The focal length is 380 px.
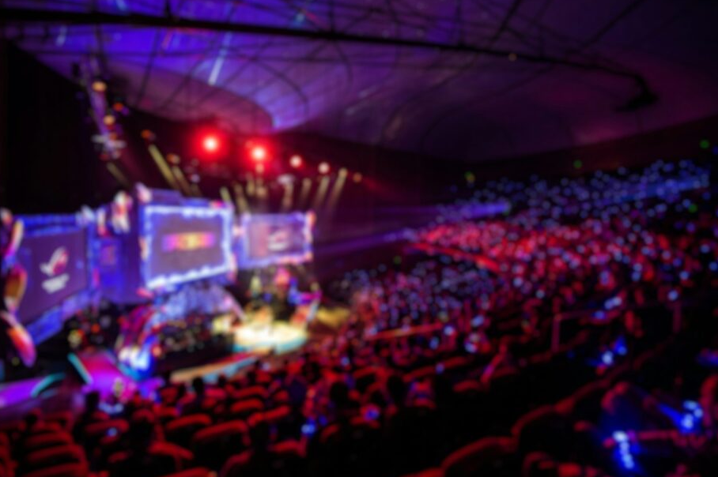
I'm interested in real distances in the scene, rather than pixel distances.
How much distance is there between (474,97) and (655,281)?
662 cm

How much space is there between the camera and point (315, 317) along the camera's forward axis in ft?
44.5

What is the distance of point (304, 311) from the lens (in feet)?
43.3

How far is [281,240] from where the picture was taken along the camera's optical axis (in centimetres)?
1365

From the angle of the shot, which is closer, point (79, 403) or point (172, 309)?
point (79, 403)

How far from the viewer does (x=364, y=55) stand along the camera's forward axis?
24.6 feet

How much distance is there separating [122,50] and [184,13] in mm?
1515

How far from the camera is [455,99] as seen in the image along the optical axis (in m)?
11.2

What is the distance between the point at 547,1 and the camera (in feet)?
20.3

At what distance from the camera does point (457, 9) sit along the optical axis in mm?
6258

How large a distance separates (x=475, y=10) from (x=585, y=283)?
8.16 m

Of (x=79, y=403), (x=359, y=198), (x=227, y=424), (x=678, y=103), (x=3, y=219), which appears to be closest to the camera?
(x=227, y=424)

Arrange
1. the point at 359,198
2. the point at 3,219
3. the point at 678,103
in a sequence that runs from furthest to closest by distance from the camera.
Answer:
the point at 359,198
the point at 678,103
the point at 3,219

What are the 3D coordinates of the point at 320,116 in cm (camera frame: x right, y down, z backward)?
(-116, -367, -1135)

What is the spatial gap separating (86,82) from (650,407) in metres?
8.93

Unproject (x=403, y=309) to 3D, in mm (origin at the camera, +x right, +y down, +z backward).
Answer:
(1298, 2104, -11314)

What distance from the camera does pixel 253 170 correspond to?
12.4 metres

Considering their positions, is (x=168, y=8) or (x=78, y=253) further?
(x=78, y=253)

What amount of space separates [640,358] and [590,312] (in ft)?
3.73

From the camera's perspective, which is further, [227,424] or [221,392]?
[221,392]

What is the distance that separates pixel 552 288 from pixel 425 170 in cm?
780

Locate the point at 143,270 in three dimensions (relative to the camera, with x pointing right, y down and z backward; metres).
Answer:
(-4.62, 0.68, -7.98)

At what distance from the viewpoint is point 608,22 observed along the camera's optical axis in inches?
274
